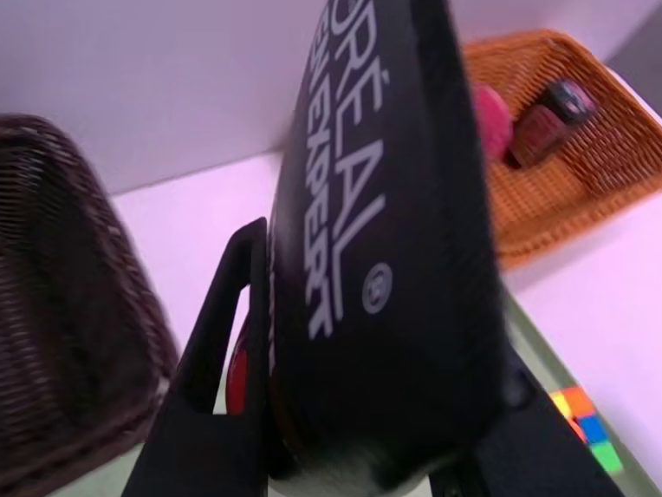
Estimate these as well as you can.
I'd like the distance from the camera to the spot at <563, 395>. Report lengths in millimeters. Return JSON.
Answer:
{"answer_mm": 385}
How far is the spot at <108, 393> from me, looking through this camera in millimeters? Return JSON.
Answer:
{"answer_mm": 315}
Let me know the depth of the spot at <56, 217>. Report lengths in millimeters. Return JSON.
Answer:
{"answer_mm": 323}
